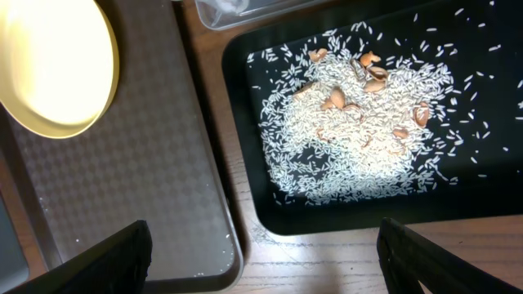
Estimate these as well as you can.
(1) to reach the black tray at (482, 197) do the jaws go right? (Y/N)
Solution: Y.
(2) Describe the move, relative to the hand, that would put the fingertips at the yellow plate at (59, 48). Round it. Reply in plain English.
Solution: 9in to the left, 2in up and 10in forward in the gripper frame.
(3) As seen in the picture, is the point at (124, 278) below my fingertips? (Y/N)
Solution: Y.
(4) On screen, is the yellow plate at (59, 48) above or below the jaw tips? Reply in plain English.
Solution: In the photo, the yellow plate at (59, 48) is above the jaw tips.
